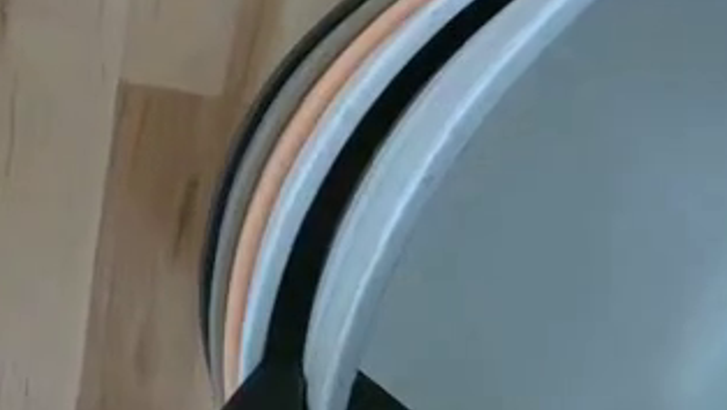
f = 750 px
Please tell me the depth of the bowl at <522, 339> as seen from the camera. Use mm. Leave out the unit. 130
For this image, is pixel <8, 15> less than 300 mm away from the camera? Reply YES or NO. YES
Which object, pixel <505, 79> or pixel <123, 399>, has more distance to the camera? pixel <123, 399>
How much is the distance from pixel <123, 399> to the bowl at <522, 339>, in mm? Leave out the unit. 142
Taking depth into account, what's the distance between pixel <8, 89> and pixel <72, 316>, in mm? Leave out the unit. 68
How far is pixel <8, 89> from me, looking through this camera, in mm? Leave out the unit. 194
